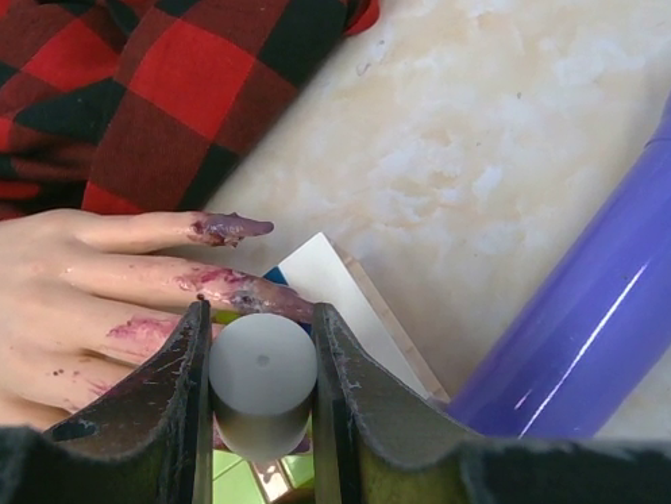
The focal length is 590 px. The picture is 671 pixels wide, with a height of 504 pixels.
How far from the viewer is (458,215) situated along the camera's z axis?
21.1 centimetres

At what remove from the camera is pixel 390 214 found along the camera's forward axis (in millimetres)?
221

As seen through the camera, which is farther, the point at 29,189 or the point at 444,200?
the point at 29,189

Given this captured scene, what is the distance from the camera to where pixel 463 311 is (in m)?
0.199

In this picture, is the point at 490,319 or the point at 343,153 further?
the point at 343,153

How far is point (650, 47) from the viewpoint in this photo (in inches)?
8.01

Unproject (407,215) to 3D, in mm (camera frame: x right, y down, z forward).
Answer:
(26, -14, 219)

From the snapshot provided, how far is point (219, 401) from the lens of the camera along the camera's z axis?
0.116 m

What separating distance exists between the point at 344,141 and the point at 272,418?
149 millimetres

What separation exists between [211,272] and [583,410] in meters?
0.110

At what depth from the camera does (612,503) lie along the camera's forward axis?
34 mm

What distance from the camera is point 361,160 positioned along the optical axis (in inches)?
9.25

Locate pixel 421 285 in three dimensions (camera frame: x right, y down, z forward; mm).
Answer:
(30, 12, 208)

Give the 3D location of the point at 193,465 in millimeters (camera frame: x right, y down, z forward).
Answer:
(-21, 31, 84)

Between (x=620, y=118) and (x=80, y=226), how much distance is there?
0.188 meters

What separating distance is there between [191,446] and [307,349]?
43 mm

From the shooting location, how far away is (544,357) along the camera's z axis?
0.501ft

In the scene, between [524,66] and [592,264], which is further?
[524,66]

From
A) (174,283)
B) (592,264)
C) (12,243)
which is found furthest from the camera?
(12,243)

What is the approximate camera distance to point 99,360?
18.3cm

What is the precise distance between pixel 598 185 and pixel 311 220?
0.103m

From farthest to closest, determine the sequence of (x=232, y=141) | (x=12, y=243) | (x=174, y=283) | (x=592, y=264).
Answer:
(x=232, y=141) > (x=12, y=243) > (x=174, y=283) > (x=592, y=264)

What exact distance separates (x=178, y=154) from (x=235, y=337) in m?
0.130
